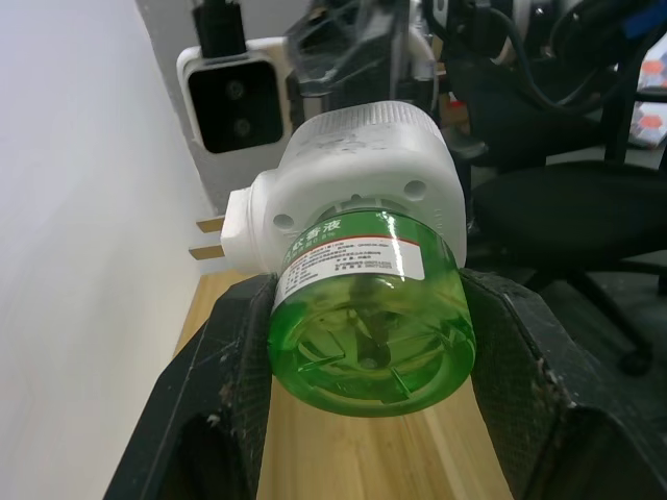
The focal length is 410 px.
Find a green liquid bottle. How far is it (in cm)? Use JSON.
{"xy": [371, 339], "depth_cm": 7.7}
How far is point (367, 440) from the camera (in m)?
0.304
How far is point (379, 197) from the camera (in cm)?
9.6
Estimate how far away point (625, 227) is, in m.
0.819
